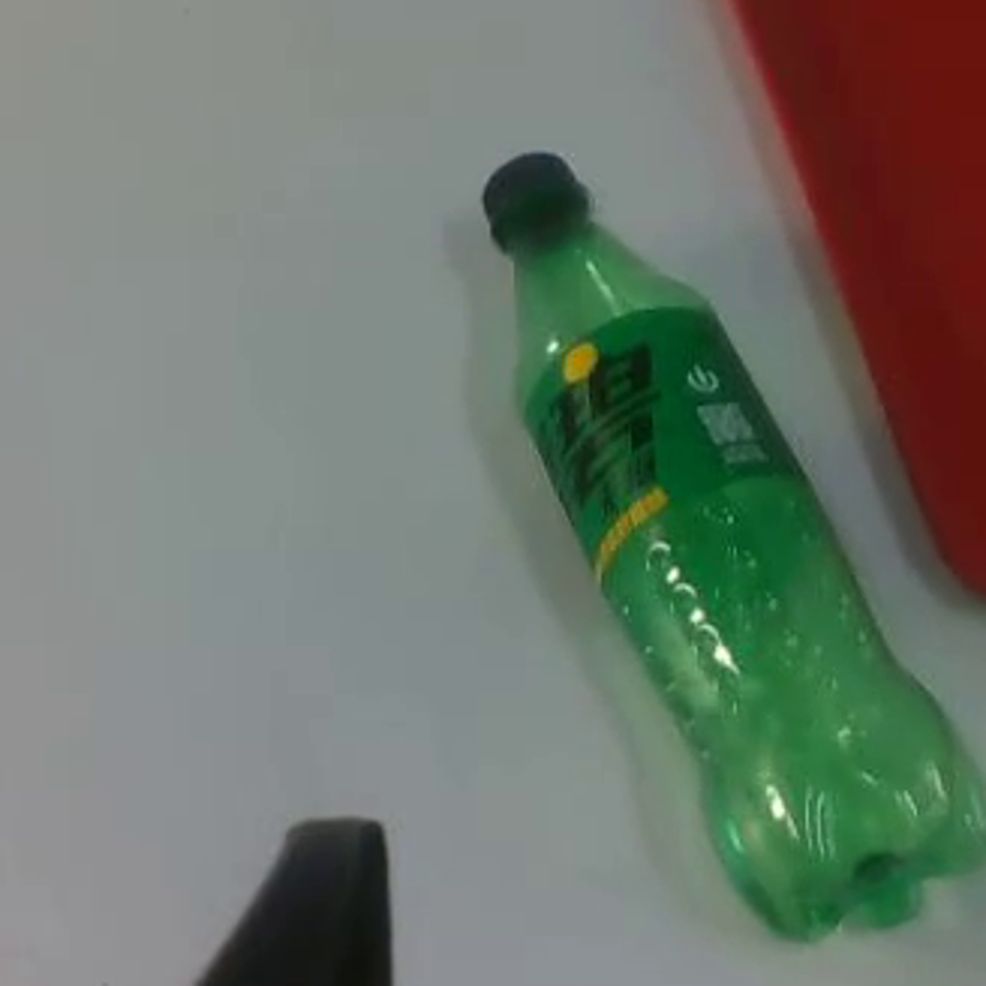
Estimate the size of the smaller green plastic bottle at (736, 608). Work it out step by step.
Real size ≈ 24.1 cm
Endpoints: (500, 169), (904, 920)
Size in pixels = sqrt((904 - 500)^2 + (920 - 169)^2) = 853 px
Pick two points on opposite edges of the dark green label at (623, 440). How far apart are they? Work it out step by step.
Real size ≈ 5.8 cm
Endpoints: (551, 479), (748, 376)
Size in pixels = sqrt((748 - 551)^2 + (479 - 376)^2) = 222 px
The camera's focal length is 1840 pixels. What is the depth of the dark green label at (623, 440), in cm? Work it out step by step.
Depth = focal length * real size / size in pixels = 1840 * 5.8 / 222 = 48.1 cm
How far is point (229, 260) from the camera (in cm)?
57.1
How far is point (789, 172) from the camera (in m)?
0.602
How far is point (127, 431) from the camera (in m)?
0.529
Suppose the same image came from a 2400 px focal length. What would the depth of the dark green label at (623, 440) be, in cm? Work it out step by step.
Depth = focal length * real size / size in pixels = 2400 * 5.8 / 222 = 62.7 cm
